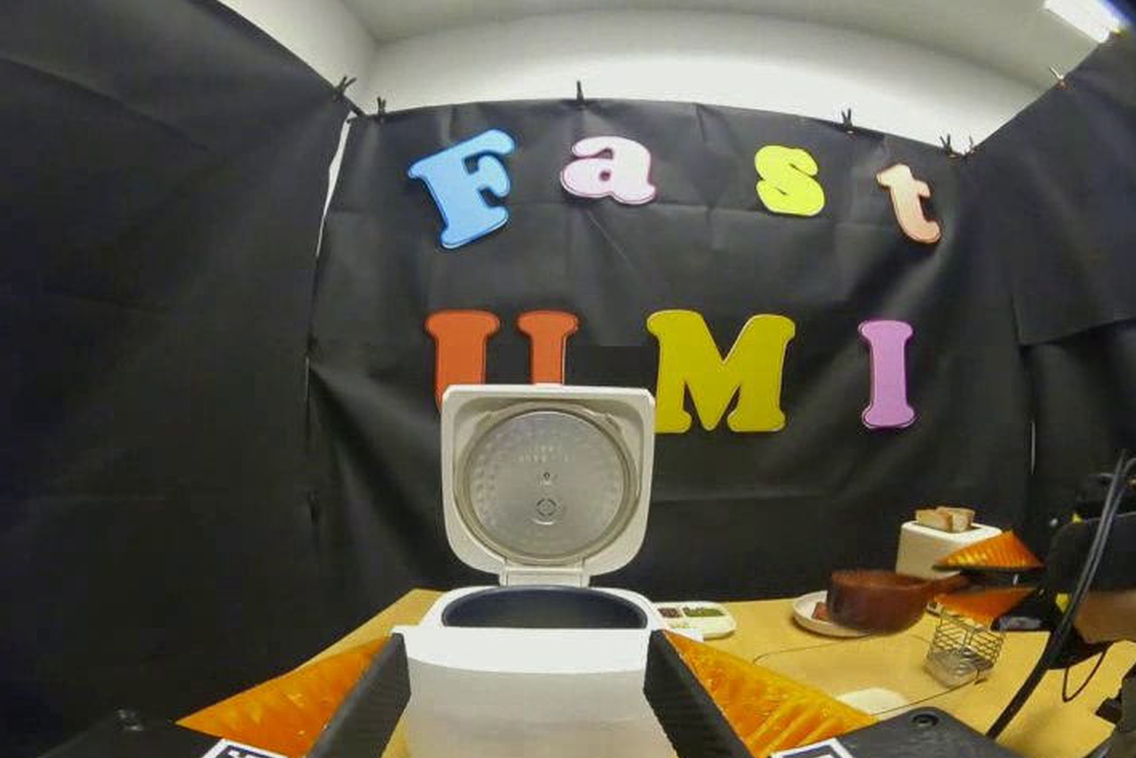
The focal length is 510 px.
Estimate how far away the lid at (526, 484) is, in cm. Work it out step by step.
Physical span ≈ 23.4 cm
Edges: (443, 484), (649, 484)
Apparent span = 649 − 443 = 206 px
Depth = focal length × physical span / apparent span = 510 × 23.4 / 206 = 57.9 cm
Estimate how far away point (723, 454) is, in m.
1.102
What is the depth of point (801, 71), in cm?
128.0
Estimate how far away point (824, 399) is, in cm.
110.3
